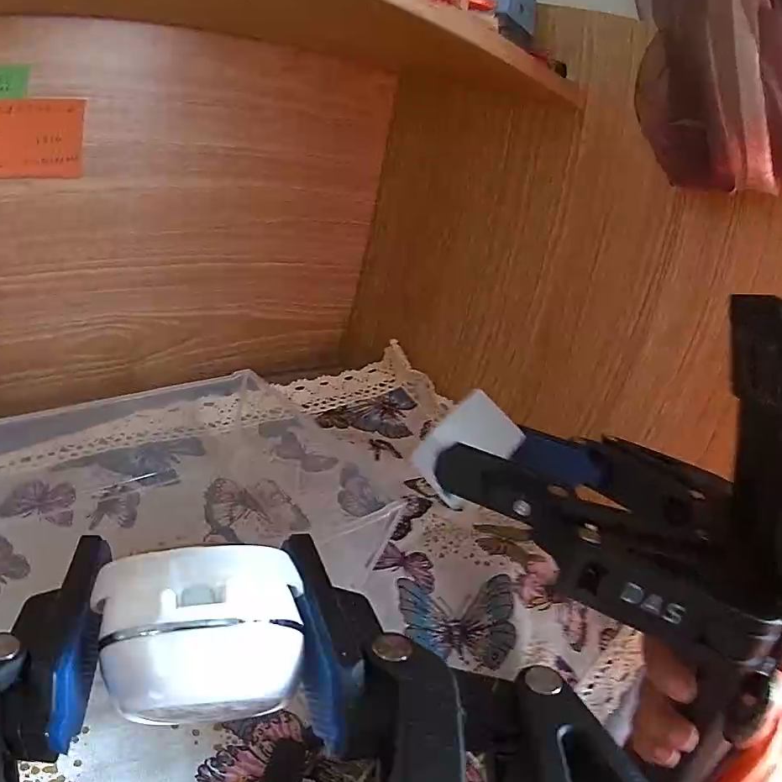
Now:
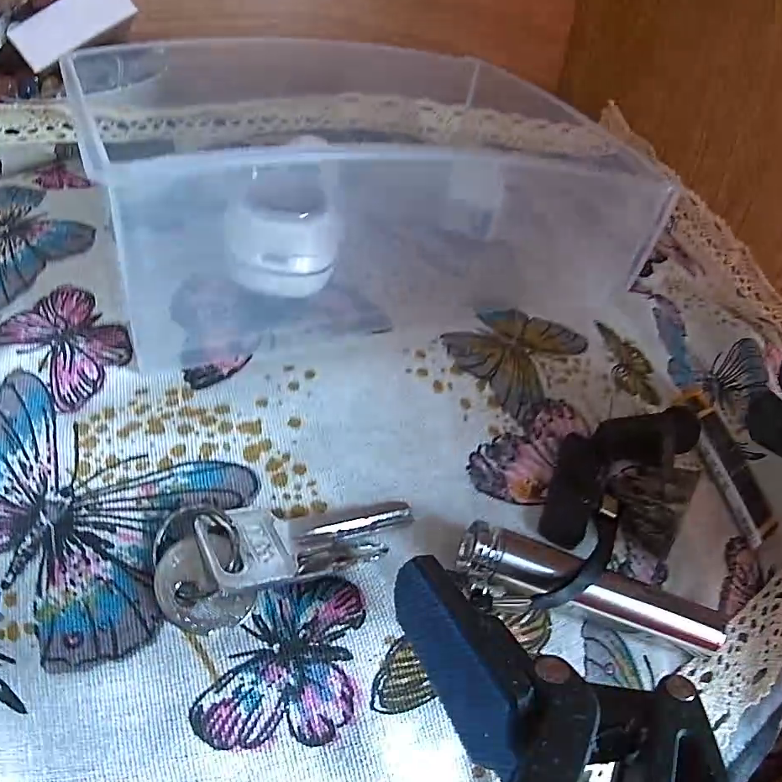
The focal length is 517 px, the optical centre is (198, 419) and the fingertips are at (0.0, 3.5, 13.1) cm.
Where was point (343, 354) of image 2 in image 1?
[106, 716]
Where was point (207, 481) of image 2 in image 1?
out of view
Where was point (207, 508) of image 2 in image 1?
out of view
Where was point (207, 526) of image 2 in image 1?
out of view
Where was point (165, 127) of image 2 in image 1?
out of view
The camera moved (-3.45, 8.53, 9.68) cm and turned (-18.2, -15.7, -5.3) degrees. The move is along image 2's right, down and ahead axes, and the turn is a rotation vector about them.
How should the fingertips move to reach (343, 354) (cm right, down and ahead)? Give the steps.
Match in image 1: (106, 716)
Lens distortion: too large to triangulate
Estimated depth: about 16.4 cm
Right of the camera = (x - centre x) * depth / focal length = (343 - 198) * 16.4 / 517 = 4.6 cm
Down from the camera = (y - centre y) * depth / focal length = (354 - 419) * 16.4 / 517 = -2.1 cm
Offset = (right, down, depth) - fingertips = (4.6, -2.1, 16.4) - (0.0, 3.5, 13.1) = (4.6, -5.6, 3.3) cm
Between the fingers? no
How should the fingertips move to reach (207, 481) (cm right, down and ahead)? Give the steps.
Match in image 1: out of view, so can't triangulate
Estimated depth: about 13.9 cm
Right of the camera = (x - centre x) * depth / focal length = (207 - 198) * 13.9 / 517 = 0.2 cm
Down from the camera = (y - centre y) * depth / focal length = (481 - 419) * 13.9 / 517 = 1.7 cm
Offset = (right, down, depth) - fingertips = (0.2, 1.7, 13.9) - (0.0, 3.5, 13.1) = (0.2, -1.8, 0.8) cm
Between the fingers? maybe
